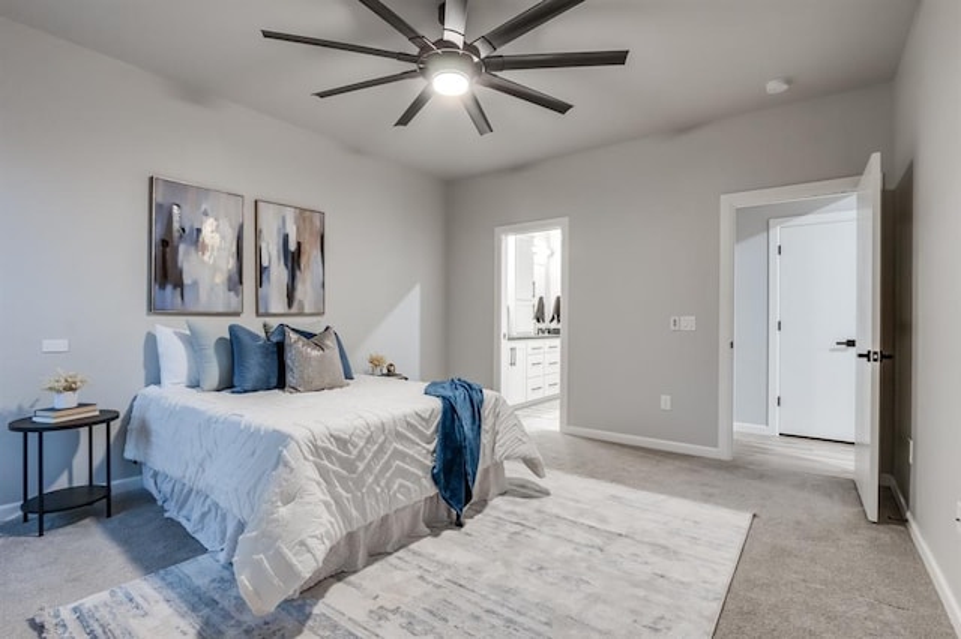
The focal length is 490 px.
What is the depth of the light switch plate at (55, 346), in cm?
285.0
